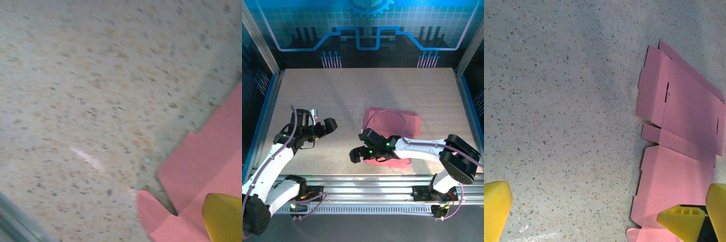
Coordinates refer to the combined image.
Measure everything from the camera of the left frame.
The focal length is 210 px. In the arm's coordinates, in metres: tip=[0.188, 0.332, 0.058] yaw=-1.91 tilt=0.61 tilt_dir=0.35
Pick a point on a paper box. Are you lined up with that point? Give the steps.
Paper box: pixel (222, 168)
Where the gripper would land if lowered vertically: (130, 179)
Offset right in the picture ≈ 0.053 m
Offset up in the picture ≈ 0.011 m
Picture right, in the arm's axes = (cos(yaw), sin(yaw)) = (cos(-1.91), sin(-1.91)) = (-0.333, -0.943)
Picture up, in the arm's axes = (-sin(yaw), cos(yaw)) = (0.943, -0.333)
Move = offset right × picture right + offset up × picture up = 0.053 × (-0.333, -0.943) + 0.011 × (0.943, -0.333) = (-0.007, -0.054) m
Goal = tip + move = (0.188, 0.332) + (-0.007, -0.054) = (0.181, 0.278) m
Length of the move = √((-0.007)² + (-0.054)²) = 0.054 m
Lined up (within 0.02 m)? 0.054 ≥ 0.02, so no
